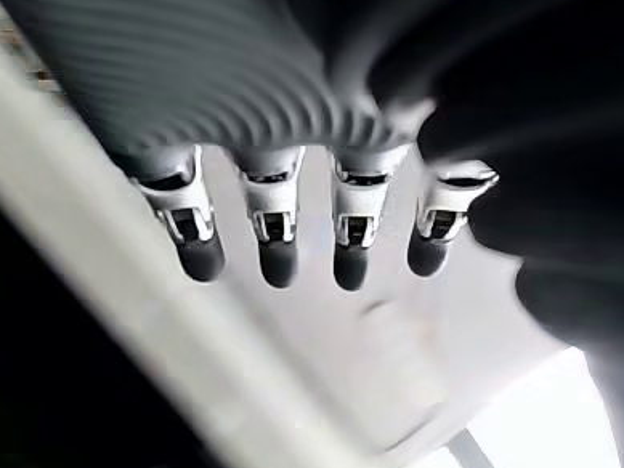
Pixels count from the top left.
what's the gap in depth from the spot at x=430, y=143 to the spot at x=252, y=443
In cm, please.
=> 25.1
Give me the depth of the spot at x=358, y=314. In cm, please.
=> 87.7
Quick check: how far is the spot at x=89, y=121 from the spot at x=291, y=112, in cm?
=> 3.5
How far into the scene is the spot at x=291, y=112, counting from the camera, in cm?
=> 7.9
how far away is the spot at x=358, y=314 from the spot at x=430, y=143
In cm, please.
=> 82.3
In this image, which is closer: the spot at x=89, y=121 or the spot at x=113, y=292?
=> spot at x=89, y=121
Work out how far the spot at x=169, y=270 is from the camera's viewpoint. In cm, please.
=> 31.4
